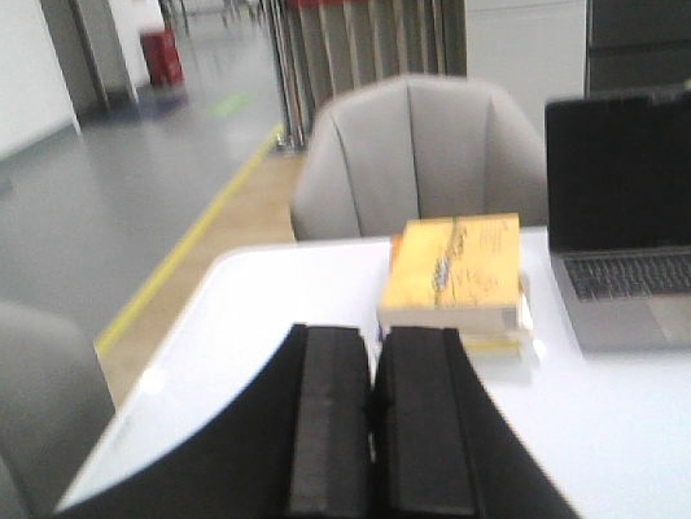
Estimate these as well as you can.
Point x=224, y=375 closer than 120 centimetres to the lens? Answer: yep
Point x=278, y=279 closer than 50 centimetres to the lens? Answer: nope
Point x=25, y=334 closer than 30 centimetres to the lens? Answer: nope
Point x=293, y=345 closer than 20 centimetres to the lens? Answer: yep
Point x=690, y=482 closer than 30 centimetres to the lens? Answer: nope
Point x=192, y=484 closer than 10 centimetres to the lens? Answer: yep
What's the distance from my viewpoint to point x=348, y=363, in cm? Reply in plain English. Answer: Point x=348, y=363 sits about 10.1 centimetres away.
